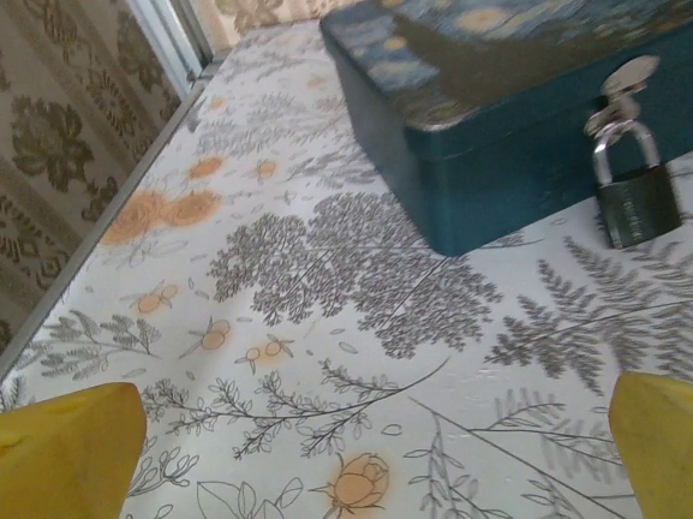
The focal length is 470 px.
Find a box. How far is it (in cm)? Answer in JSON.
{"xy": [473, 67], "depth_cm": 18.1}
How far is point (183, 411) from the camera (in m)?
0.189
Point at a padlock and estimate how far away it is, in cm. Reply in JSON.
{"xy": [635, 201], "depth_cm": 18.9}
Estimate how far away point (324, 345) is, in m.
0.197
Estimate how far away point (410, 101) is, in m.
0.174
